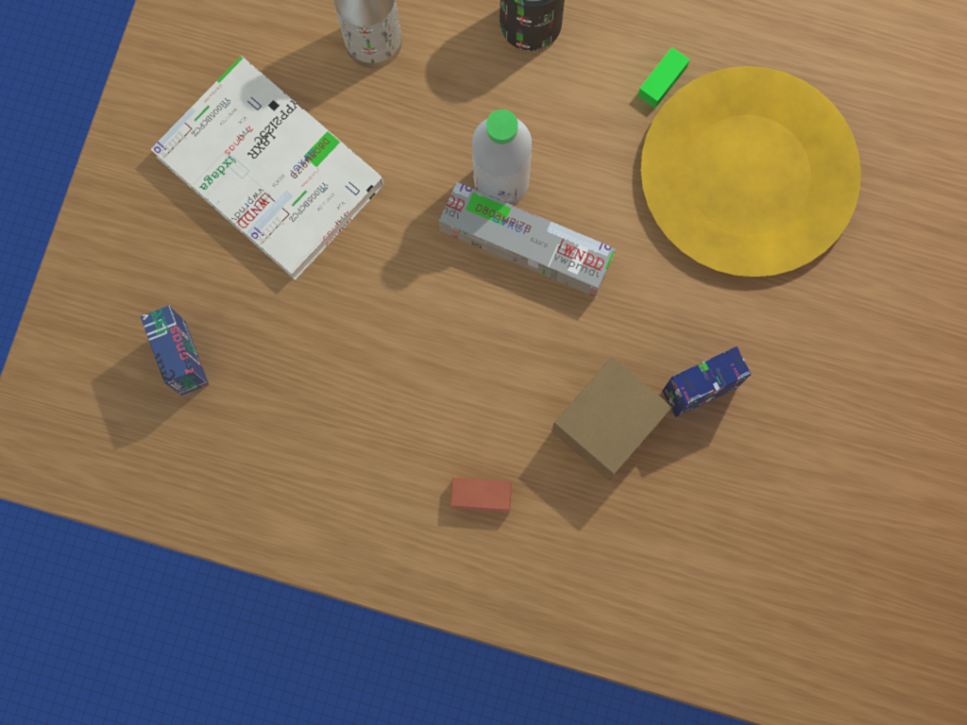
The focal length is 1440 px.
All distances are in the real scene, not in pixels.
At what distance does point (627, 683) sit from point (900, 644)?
10.78 inches

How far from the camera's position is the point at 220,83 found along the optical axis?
59.62 inches

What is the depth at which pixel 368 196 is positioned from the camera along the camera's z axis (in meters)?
1.51

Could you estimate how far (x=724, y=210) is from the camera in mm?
1507

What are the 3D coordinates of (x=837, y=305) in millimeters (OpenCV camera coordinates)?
(366, -59, 1492)

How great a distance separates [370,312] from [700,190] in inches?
14.50

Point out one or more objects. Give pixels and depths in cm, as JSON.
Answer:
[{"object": "book", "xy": [268, 167], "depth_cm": 149.7}, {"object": "plate", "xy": [751, 171], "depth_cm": 151.5}]

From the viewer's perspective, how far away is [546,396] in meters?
1.48

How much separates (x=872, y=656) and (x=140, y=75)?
97.0 cm

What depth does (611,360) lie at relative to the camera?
1417mm

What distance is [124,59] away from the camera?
1548 mm

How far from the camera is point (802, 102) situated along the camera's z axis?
59.76 inches

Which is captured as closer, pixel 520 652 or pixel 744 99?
pixel 520 652

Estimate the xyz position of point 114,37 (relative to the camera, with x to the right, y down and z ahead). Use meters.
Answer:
(-0.572, -0.504, 2.233)

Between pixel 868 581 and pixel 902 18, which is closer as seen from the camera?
pixel 868 581

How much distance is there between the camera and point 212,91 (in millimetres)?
1513

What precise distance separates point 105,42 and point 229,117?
82.8 centimetres
